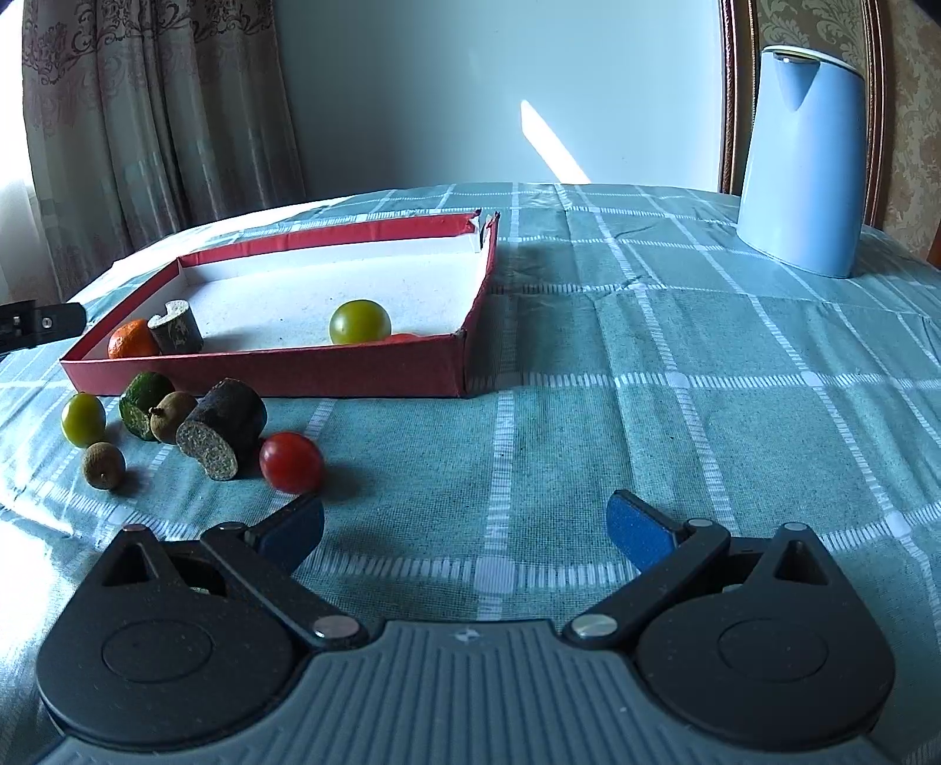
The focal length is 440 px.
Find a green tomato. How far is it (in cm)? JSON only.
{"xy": [357, 319], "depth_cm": 22.5}
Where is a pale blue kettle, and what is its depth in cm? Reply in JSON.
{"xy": [805, 171], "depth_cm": 28.2}
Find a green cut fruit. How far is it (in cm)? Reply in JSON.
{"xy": [148, 389], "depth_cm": 20.2}
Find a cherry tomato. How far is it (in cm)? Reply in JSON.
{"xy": [292, 463], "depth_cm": 16.3}
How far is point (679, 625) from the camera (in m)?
0.052
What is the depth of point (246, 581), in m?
0.065
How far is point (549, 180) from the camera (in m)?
1.008
